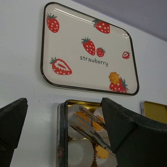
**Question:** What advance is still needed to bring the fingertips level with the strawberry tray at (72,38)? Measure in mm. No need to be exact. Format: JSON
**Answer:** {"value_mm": 293}

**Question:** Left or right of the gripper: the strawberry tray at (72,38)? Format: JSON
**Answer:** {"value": "right"}

